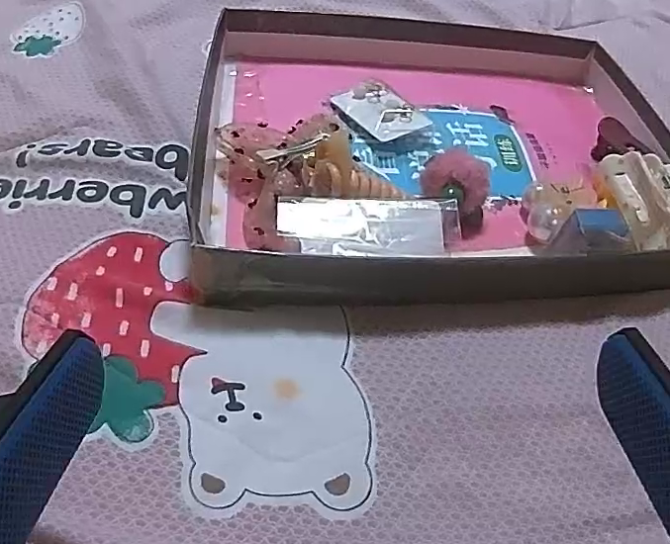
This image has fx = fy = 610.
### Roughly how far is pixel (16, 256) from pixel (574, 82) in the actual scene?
43 cm

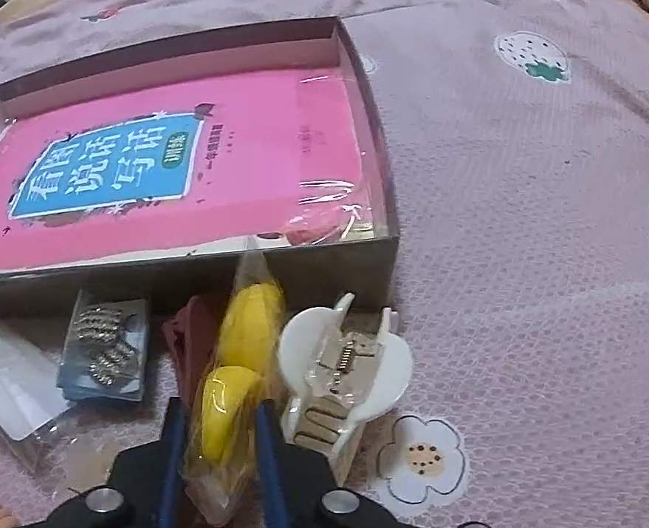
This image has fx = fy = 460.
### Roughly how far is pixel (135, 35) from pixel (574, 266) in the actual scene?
42 cm

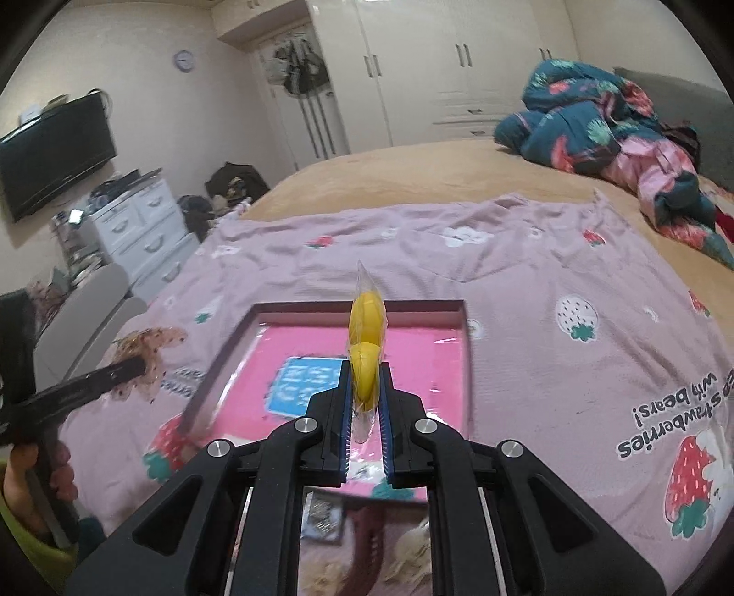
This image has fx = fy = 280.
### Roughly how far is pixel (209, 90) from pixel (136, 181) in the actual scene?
153 cm

